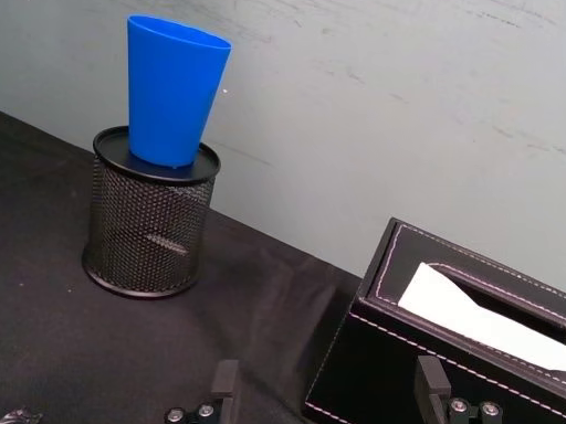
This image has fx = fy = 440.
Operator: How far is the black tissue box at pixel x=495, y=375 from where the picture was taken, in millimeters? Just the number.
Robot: 206
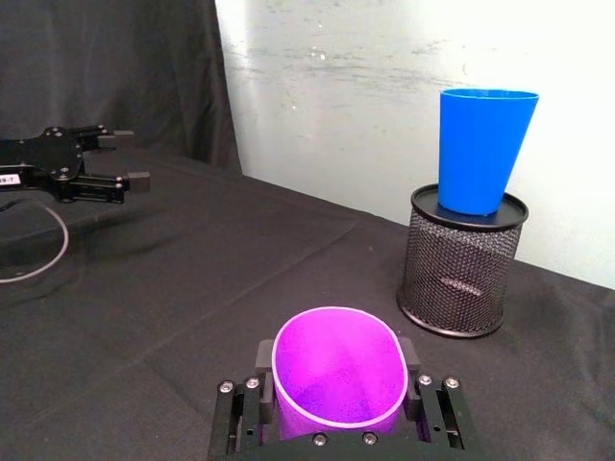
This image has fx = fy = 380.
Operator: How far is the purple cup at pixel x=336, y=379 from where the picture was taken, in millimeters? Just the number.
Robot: 169
